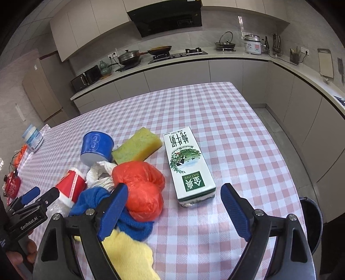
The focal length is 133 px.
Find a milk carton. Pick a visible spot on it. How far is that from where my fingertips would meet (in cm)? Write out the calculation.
Where the fingertips would meet: pixel (175, 185), depth: about 12.9 cm
Milk carton: pixel (188, 165), depth: about 19.2 cm
Ahead = object depth - fingertip depth = 19.2 - 12.9 = 6.3 cm
Right of the fingertips: about 1.9 cm
Down from the fingertips: about -1.1 cm
Straight-line distance = sqrt(ahead^2 + right^2 + down^2) = sqrt(6.3^2 + 1.9^2 + (-1.1)^2) = 6.7 cm
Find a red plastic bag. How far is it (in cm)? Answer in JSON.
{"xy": [140, 187], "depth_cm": 17.5}
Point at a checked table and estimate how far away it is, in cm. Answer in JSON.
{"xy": [237, 134], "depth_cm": 26.1}
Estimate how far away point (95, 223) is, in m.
0.062
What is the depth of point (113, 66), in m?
1.759
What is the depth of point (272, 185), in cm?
16.9
